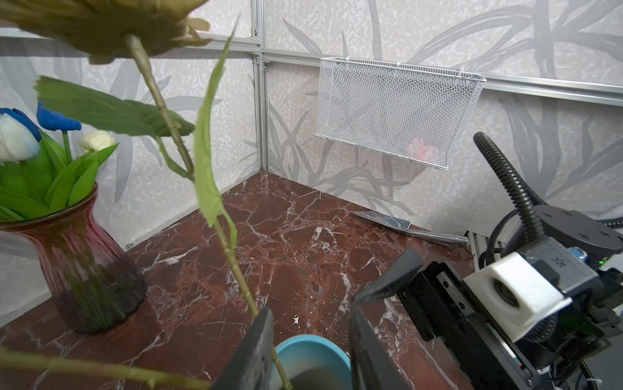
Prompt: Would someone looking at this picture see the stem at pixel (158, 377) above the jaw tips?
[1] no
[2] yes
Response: 1

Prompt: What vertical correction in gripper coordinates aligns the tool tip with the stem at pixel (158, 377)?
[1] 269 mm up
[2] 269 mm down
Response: 2

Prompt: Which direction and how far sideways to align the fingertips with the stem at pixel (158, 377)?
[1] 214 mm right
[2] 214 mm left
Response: 2

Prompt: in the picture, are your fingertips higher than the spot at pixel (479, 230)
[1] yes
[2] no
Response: 2

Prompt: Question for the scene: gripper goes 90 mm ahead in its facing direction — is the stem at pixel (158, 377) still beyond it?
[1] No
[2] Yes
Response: 2

